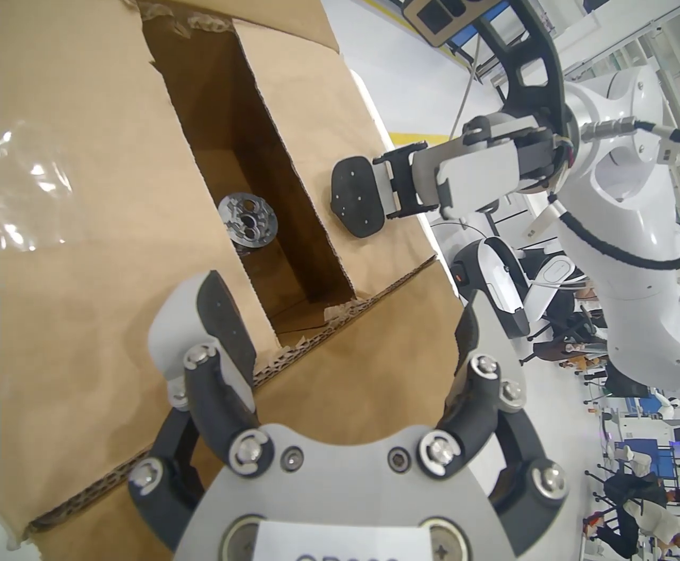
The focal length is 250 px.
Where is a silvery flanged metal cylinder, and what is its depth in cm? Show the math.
Position in the image: (251, 222)
Endpoints: (236, 193), (262, 246)
Apparent size = sqrt((262 - 236)**2 + (246 - 193)**2) = 59 px
Physical size ~ 5.9 cm
Distance from the camera = focal length * physical size / apparent size = 250 * 5.9 / 59 = 25.0 cm
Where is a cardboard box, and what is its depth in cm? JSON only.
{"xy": [185, 108], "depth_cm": 22.6}
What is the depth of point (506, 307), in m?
1.608
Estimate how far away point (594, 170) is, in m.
0.194
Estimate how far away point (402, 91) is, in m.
2.227
